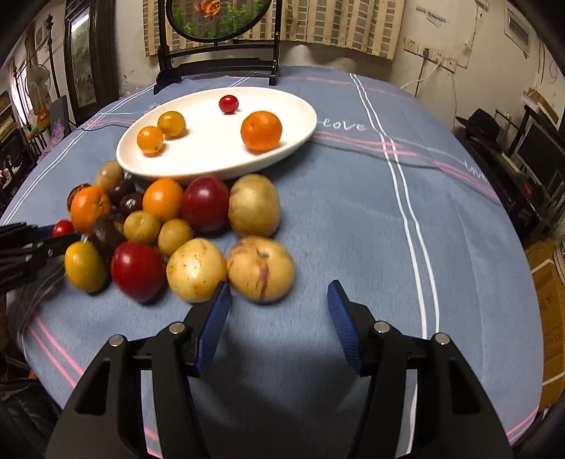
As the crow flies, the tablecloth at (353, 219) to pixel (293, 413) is one hundred fifty-two millimetres.
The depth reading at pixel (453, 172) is two hundred twenty-seven millimetres.
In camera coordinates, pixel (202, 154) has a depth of two hundred twenty-six millimetres.
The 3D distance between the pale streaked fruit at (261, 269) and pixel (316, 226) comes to seventy-three millimetres.
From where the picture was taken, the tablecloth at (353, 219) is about one hundred seventy-seven millimetres away.
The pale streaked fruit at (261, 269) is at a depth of one hundred fifteen millimetres.
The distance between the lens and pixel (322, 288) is one hundred thirty-eight millimetres.
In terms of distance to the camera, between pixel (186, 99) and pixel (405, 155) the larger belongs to pixel (186, 99).
